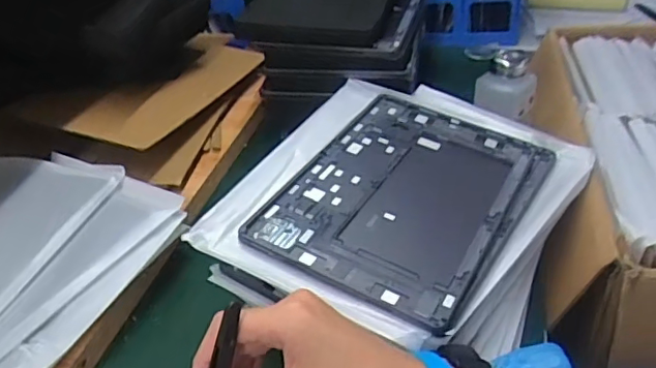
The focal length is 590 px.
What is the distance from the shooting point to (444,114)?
1.967 ft

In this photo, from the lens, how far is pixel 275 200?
486 mm

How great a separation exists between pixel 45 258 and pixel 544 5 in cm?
81.9

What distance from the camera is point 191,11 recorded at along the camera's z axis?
721 mm

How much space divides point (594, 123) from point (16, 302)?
57.8 centimetres

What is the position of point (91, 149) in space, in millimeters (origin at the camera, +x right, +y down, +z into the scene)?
(-260, -38, 650)

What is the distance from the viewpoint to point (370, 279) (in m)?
0.423

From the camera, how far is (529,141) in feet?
1.858

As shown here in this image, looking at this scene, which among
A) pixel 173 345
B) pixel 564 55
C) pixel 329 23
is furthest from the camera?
pixel 564 55

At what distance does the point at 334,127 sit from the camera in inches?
22.45

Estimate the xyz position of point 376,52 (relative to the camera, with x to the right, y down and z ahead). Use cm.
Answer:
(4.9, -13.5, 60.3)

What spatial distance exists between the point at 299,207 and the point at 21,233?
0.849ft

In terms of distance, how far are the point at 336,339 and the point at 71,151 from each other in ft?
1.458

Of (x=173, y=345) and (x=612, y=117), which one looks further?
(x=612, y=117)

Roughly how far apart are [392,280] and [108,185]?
0.994ft

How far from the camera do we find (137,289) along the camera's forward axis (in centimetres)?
50.5

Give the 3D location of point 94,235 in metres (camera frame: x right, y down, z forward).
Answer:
(-0.209, 0.046, 0.529)

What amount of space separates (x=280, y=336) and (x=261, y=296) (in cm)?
11.7

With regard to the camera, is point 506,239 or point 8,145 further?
point 8,145

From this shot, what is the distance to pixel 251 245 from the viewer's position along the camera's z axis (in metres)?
0.437

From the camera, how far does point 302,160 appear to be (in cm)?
53.3

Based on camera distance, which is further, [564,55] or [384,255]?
[564,55]

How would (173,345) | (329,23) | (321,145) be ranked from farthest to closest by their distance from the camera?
1. (329,23)
2. (321,145)
3. (173,345)
